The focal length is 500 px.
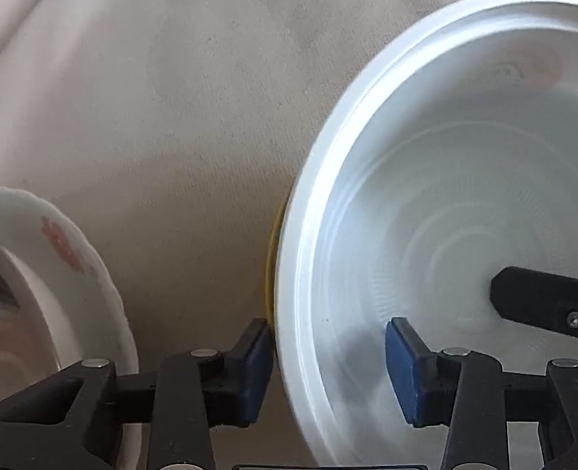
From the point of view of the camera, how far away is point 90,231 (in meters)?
0.246

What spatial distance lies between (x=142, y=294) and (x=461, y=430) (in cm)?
19.1

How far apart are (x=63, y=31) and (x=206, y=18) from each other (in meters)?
0.098

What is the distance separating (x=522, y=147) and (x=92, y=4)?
26.6 centimetres

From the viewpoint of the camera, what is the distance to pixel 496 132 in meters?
0.133

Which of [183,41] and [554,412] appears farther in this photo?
[183,41]

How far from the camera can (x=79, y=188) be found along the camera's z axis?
0.826 ft

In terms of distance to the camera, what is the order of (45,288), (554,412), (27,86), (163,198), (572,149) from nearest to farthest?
(554,412) → (572,149) → (45,288) → (163,198) → (27,86)

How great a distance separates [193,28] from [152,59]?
1.12 inches

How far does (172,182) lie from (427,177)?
0.141 m

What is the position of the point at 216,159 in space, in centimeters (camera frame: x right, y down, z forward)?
(-3.6, -3.7, 24.1)

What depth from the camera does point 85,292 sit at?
8.30 inches

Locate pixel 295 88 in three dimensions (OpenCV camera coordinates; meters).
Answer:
(0.003, -0.072, 0.241)

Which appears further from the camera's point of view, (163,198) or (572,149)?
(163,198)

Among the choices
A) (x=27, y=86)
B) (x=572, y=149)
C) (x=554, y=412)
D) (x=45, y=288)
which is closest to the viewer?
(x=554, y=412)

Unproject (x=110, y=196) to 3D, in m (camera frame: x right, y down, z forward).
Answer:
(-0.093, -0.019, 0.248)

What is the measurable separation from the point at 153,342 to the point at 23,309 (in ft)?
0.228

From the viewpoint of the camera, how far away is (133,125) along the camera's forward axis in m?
0.253

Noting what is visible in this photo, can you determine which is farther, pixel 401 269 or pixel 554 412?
pixel 401 269

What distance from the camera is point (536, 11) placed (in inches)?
4.02

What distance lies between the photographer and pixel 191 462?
6.7cm

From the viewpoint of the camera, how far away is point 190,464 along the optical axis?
0.218 ft

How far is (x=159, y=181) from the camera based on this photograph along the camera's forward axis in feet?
0.802
